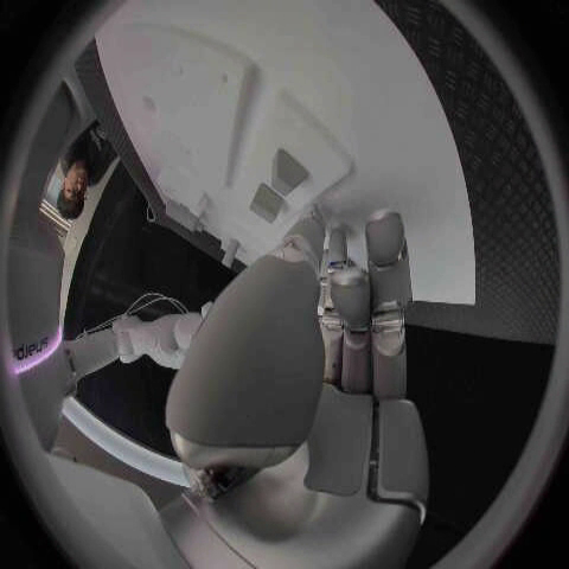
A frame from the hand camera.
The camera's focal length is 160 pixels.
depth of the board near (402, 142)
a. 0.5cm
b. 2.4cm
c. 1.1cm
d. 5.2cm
d
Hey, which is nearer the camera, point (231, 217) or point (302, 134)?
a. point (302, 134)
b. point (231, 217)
a
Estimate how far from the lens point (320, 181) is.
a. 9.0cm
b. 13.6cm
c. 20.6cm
a
